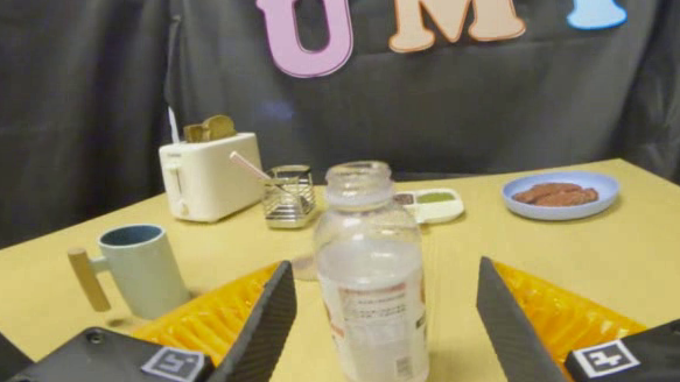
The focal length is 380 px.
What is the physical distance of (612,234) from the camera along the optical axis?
39.3 centimetres

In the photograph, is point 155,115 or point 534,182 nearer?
point 534,182

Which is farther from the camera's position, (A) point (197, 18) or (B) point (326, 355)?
(A) point (197, 18)

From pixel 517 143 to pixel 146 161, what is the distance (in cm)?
105.8

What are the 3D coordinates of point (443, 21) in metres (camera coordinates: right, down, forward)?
(0.244, -0.461, 0.804)

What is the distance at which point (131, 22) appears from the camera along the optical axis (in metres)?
0.940

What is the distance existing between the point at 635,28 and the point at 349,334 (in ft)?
3.055

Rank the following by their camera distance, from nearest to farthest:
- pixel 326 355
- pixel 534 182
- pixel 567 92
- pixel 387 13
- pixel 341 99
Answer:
1. pixel 326 355
2. pixel 534 182
3. pixel 567 92
4. pixel 387 13
5. pixel 341 99

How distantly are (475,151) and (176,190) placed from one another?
685 millimetres

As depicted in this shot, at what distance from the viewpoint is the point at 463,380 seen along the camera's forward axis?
0.763ft

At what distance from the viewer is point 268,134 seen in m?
1.102

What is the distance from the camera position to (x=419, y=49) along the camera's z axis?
85.1cm

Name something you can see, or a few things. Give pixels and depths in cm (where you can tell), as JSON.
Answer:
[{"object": "small glass holder", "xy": [291, 196]}, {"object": "small white tray", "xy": [434, 204], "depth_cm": 61.7}, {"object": "white toaster", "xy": [205, 177], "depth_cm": 67.7}, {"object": "wooden handle", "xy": [90, 280]}]

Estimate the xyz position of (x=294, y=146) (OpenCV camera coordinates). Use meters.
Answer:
(-0.131, -0.143, 1.081)

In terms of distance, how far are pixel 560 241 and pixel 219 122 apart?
67.5 centimetres

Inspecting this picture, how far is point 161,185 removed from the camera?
1142mm

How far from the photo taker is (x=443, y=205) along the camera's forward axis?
0.603 m

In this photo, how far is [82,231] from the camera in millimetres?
680
